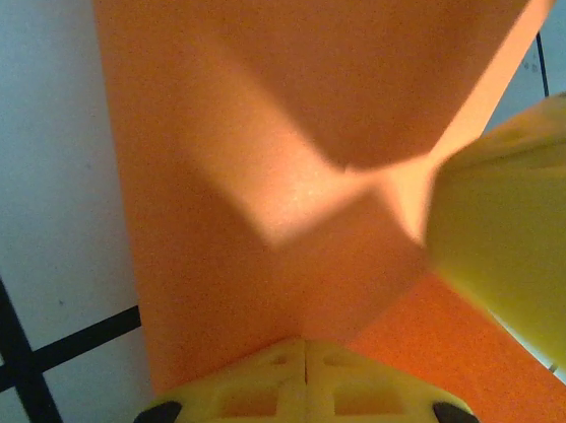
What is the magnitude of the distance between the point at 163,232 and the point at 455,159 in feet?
0.17

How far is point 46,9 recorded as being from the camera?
0.07 metres

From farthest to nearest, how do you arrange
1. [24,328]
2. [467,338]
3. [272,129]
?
[467,338], [272,129], [24,328]

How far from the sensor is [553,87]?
0.560 feet

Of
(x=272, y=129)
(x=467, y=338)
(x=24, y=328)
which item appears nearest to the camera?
(x=24, y=328)

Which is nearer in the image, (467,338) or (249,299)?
(249,299)

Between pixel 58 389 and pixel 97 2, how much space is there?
0.07 m

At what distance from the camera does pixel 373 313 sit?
0.11 metres

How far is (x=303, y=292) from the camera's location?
0.10 meters

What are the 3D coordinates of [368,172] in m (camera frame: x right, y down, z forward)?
(0.022, -0.010, 0.105)

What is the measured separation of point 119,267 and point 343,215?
54mm

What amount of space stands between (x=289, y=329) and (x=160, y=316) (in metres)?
0.03

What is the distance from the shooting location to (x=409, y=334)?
0.11 meters

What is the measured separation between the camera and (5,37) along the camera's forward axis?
0.213 ft

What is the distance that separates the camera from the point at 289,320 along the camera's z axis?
9.5 centimetres

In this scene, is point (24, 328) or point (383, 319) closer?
point (24, 328)

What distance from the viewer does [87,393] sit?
0.07 m

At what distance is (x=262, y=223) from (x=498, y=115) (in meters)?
0.11

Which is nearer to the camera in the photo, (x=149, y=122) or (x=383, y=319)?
(x=149, y=122)

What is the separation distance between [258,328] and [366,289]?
34 mm

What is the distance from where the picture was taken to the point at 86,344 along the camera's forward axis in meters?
0.07

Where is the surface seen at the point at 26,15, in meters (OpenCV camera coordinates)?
(-0.042, -0.032, 0.066)

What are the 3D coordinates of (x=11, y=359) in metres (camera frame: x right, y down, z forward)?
(-0.043, 0.024, 0.065)
